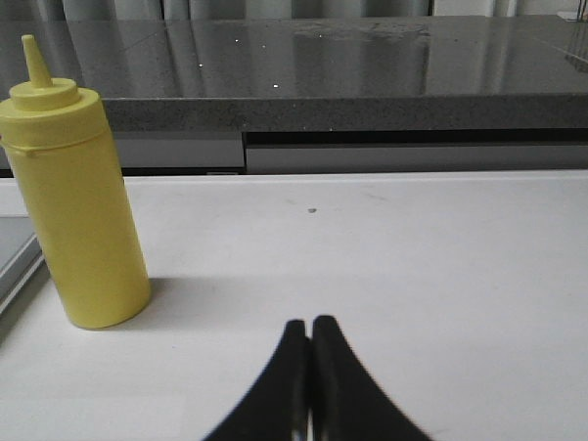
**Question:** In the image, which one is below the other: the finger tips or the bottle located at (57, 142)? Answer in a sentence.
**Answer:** The finger tips appear below the bottle located at (57, 142) in the image.

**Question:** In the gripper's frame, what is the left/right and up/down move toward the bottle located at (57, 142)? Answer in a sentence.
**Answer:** Jog 15.0 cm to the left and 1.6 cm up.

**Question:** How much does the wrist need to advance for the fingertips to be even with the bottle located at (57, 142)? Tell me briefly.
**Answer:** 18.0 cm along the approach axis.

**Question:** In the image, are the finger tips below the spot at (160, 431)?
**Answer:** No.

